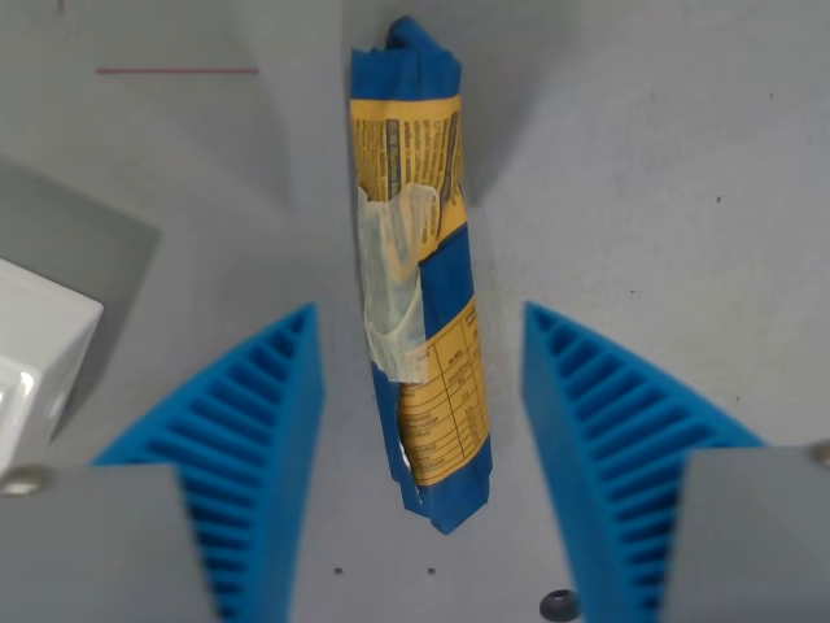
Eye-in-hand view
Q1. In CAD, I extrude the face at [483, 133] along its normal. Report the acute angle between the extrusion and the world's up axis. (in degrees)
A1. 0

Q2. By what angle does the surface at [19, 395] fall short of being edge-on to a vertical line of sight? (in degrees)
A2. 68

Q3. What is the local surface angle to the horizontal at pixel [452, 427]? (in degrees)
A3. 41

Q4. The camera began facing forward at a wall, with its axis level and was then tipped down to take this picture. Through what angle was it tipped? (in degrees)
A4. 64

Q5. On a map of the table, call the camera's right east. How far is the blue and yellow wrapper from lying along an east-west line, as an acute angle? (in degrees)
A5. 83

